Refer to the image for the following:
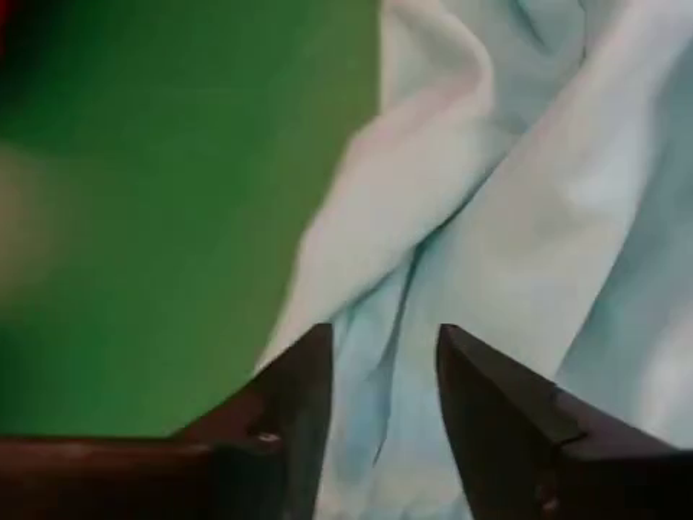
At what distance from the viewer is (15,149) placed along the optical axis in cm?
24.4

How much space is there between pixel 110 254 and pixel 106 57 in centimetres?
10.9

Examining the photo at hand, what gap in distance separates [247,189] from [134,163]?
2.52 inches

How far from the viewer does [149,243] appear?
211 mm

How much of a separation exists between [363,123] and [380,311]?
0.08 m

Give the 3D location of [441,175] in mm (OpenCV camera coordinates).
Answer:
(36, -33, 184)

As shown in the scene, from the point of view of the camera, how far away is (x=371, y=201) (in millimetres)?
188

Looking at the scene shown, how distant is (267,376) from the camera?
76 millimetres

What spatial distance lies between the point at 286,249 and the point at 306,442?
12.9 centimetres

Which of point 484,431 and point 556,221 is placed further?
point 556,221

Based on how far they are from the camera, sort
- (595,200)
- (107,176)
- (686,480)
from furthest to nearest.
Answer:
(107,176), (595,200), (686,480)

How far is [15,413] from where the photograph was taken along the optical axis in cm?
21.1

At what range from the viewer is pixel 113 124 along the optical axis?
0.757ft

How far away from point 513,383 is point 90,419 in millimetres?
195

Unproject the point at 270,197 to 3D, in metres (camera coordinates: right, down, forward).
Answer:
(-0.033, -0.027, 0.201)

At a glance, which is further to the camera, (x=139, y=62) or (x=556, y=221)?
(x=139, y=62)

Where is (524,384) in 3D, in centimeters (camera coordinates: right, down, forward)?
(2.8, 2.0, 7.4)

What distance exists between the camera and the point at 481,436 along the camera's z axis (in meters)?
0.08

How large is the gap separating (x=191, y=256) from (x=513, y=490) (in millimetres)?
169

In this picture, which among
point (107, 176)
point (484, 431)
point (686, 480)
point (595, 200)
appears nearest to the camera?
point (686, 480)

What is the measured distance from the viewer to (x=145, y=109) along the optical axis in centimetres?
22.8

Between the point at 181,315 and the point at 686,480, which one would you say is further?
the point at 181,315

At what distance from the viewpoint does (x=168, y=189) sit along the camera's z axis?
215 millimetres
